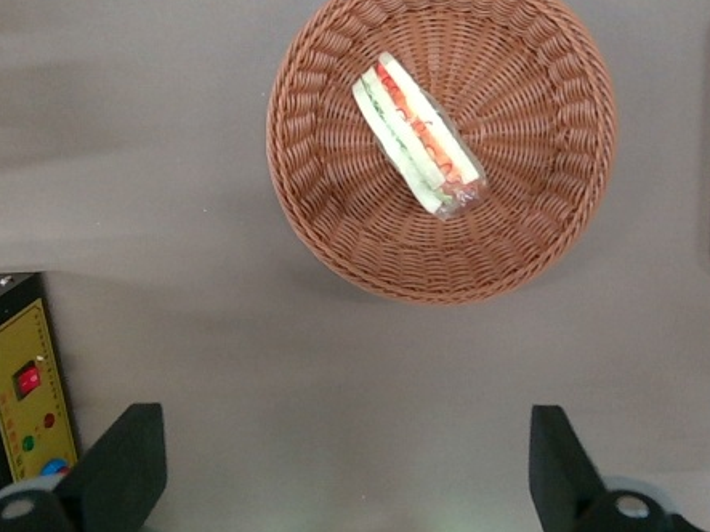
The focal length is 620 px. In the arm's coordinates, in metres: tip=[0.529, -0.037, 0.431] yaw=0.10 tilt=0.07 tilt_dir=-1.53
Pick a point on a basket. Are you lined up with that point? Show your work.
Basket: pixel (523, 47)
Going straight down, the gripper lands at: (384, 166)
Error right in the image ~ 0.122 m
Error up in the image ~ 0.104 m
Image right, in the arm's axes = (cos(yaw), sin(yaw)) = (cos(0.10), sin(0.10)) = (0.995, 0.100)
Image up, in the arm's axes = (-sin(yaw), cos(yaw)) = (-0.100, 0.995)
Move = error right * image right + error up * image up = 0.122 * (0.995, 0.100) + 0.104 * (-0.100, 0.995) = (0.111, 0.116) m
Goal = tip + move = (0.529, -0.037) + (0.111, 0.116) = (0.640, 0.079) m
Length of the move = sqrt(0.111**2 + 0.116**2) = 0.161 m
Lined up (within 0.02 m)? 0.161 >= 0.02, so no
